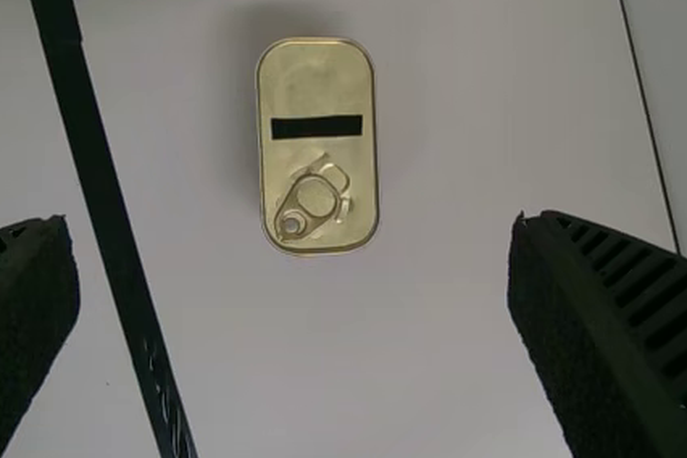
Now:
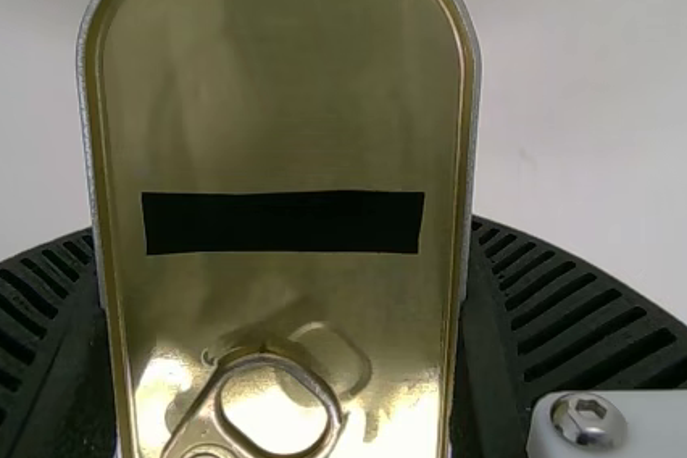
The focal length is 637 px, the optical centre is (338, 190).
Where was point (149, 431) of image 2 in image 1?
moved
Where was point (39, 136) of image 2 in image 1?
out of view
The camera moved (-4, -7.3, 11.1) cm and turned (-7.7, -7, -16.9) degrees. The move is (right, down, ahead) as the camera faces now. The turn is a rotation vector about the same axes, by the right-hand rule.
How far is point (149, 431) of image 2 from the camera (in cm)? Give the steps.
In image 1: it moved, so can't triangulate
Estimated depth ≈ 9.5 cm
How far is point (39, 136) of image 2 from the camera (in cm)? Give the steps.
In image 1: out of view, so can't triangulate
Estimated depth ≈ 21.6 cm
